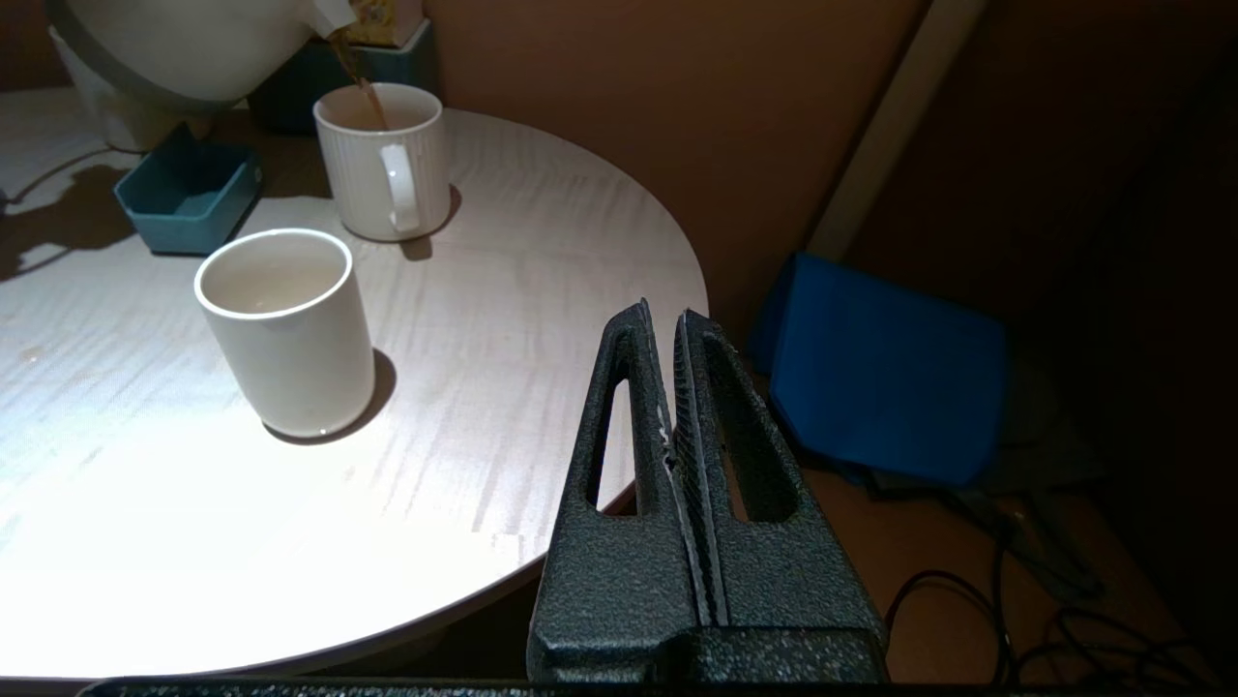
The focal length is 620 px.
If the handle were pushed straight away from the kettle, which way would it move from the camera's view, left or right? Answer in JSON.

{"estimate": "right"}

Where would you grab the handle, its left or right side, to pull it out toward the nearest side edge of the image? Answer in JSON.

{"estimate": "left"}

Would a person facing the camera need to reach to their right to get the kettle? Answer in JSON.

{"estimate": "yes"}

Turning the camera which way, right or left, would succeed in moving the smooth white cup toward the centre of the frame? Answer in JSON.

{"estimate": "left"}

